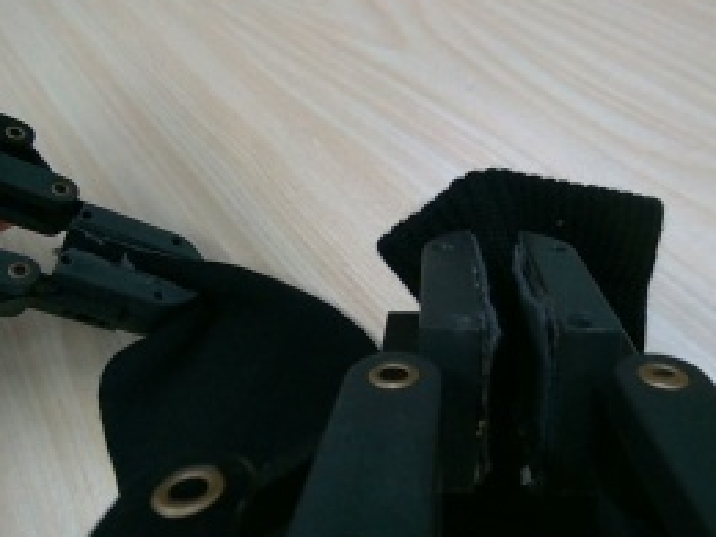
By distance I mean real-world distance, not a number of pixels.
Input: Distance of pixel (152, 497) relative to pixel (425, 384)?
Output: About 3 cm.
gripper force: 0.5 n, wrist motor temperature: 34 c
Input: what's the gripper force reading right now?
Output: the gripper force reads 0.5 n.
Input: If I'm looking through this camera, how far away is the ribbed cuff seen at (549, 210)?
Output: About 10 cm.
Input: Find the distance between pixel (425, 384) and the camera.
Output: About 7 cm.
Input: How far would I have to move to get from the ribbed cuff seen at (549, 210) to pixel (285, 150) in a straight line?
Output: About 16 cm.
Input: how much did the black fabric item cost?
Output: i can't tell its price from a photo.
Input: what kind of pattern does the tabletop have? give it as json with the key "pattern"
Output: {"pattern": "wood grain"}
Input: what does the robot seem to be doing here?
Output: handling a piece of black clothing
